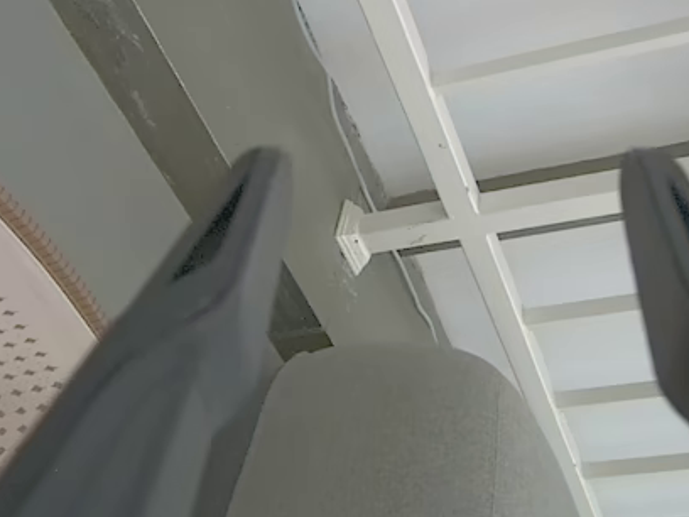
Which one is more distant from the lens: the spot at pixel (43, 279) or the spot at pixel (417, 321)? -> spot at pixel (417, 321)
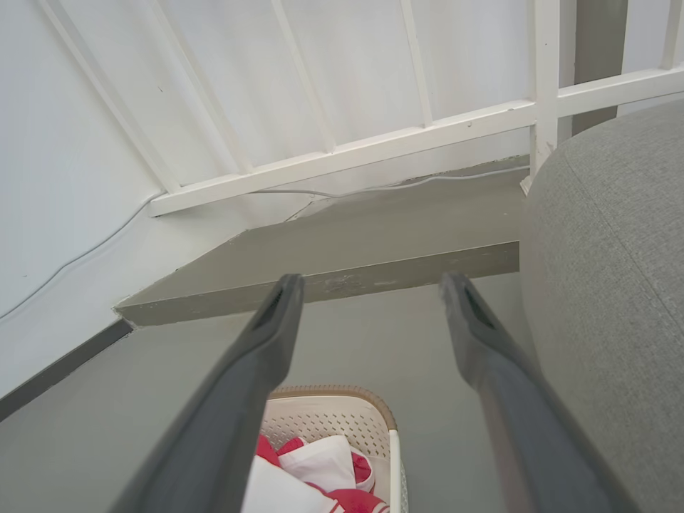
Which one is more distant from the lens: the spot at pixel (14, 137) or the spot at pixel (645, 135)? -> spot at pixel (14, 137)
